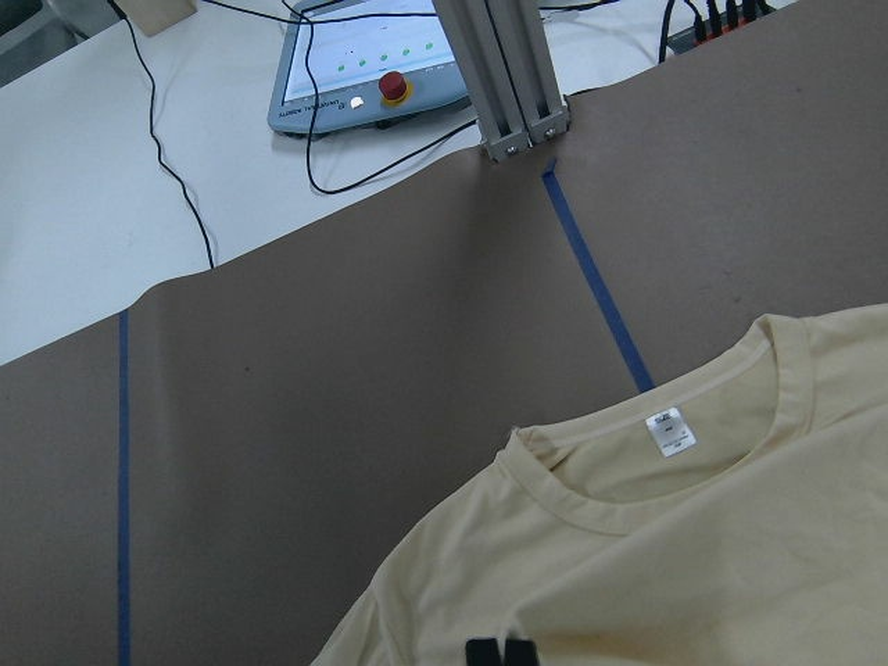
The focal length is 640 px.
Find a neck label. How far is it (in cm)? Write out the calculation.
Location: (670, 430)
Edges: (659, 412), (682, 451)
Size in the image = √((682 − 659)² + (451 − 412)²) = 45 px
Actual size ≈ 2.6 cm
Distance = focal length × actual size ÷ size in the image = 640 × 2.6 ÷ 45 = 37.0 cm
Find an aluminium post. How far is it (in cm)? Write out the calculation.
Location: (505, 70)
Edges: (465, 81), (548, 52)
Size in the image = √((548 − 465)² + (81 − 52)²) = 88 px
Actual size ≈ 6.0 cm
Distance = focal length × actual size ÷ size in the image = 640 × 6.0 ÷ 88 = 43.6 cm
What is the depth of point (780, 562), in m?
0.33
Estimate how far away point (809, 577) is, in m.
0.33
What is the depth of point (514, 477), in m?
0.40
